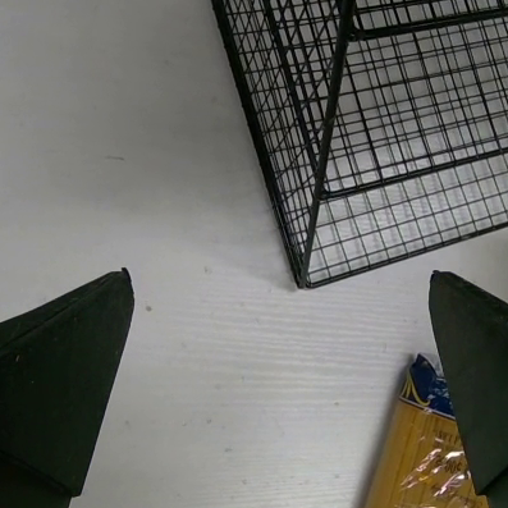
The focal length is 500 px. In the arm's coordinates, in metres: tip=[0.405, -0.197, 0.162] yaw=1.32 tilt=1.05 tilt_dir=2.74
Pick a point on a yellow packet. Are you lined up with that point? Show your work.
Yellow packet: at (420, 488)
Going straight down, the gripper lands at: (227, 291)
Error right in the picture: about 0.110 m
Error up in the picture: about -0.113 m
Picture right, in the arm's axes = (cos(yaw), sin(yaw)) = (cos(1.32), sin(1.32)) = (0.248, 0.969)
Picture up, in the arm's axes = (-sin(yaw), cos(yaw)) = (-0.969, 0.248)
Move = error right * picture right + error up * picture up = 0.110 * (0.248, 0.969) + (-0.113) * (-0.969, 0.248) = (0.137, 0.079) m
Target = tip + move = (0.405, -0.197) + (0.137, 0.079) = (0.542, -0.118) m
Distance to move = sqrt(0.137^2 + 0.079^2) = 0.158 m
Lined up (within 0.02 m)? 0.158 >= 0.02, so no
